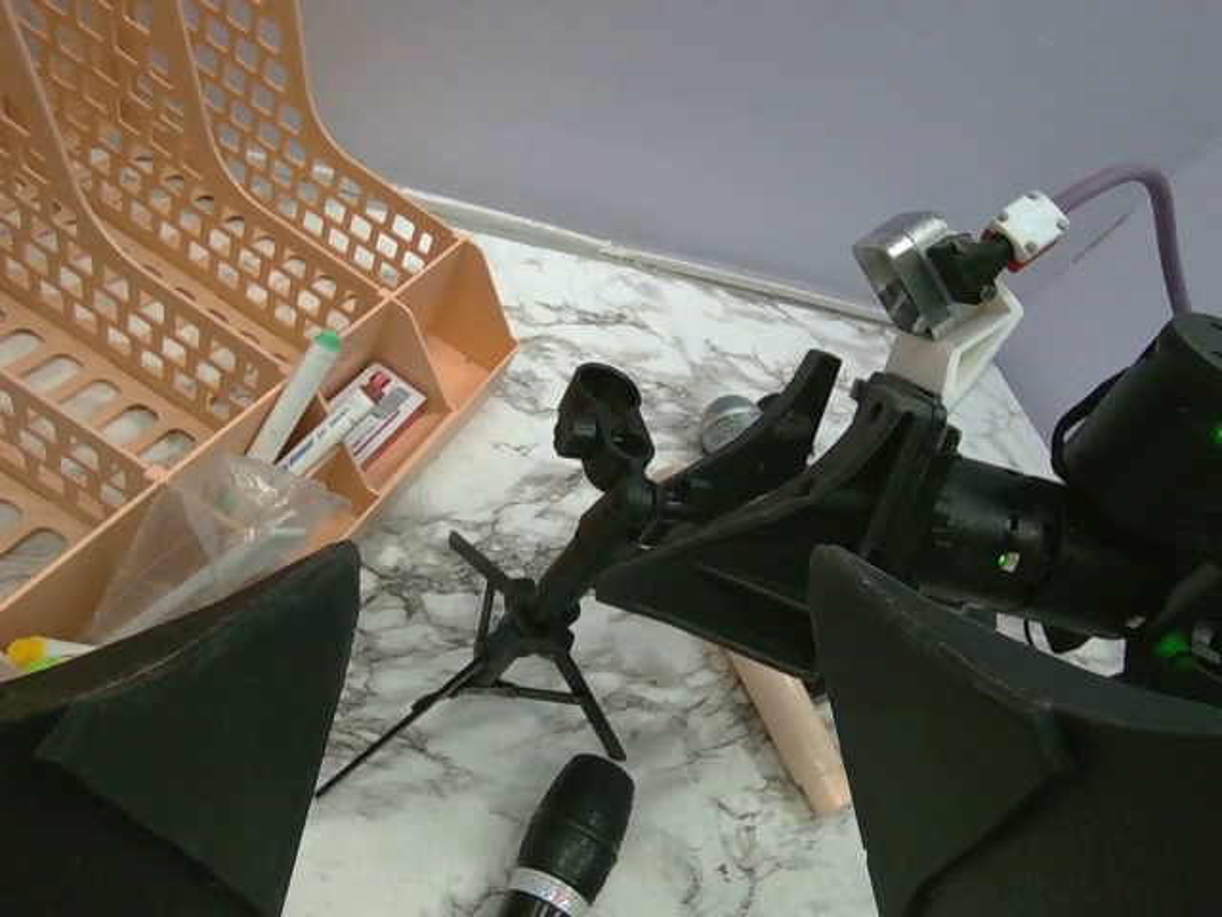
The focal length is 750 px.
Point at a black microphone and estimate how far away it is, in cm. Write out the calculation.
Pixel: (569, 845)
Edge pixels: (528, 829), (615, 858)
Size in the image = sqrt((615 - 528)**2 + (858 - 829)**2) = 92 px
Actual size ~ 4.3 cm
Depth = focal length * actual size / size in the image = 750 * 4.3 / 92 = 35.1 cm
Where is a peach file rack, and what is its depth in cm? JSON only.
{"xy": [184, 239], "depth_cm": 44.3}
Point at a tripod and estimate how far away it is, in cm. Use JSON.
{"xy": [600, 428], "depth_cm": 27.3}
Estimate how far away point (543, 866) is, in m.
0.329
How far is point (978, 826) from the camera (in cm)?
8.0
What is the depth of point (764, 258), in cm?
77.5
